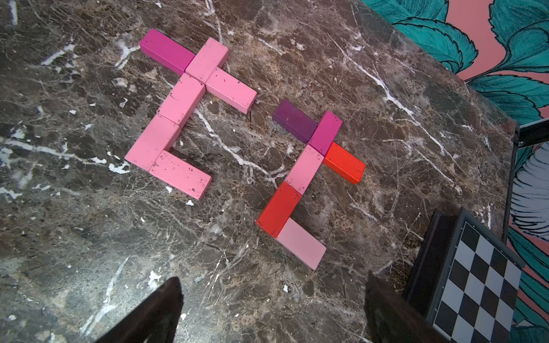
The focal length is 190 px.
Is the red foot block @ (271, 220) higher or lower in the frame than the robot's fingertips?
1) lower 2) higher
2
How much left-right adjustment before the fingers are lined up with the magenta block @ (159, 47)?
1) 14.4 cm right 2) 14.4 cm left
2
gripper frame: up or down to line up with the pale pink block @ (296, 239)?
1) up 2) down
2
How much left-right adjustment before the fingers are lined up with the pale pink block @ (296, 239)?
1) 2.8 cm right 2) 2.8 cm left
1
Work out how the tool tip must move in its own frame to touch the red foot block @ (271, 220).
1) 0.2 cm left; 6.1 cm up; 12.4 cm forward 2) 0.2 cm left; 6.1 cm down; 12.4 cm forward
2
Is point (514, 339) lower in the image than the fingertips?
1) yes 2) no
1
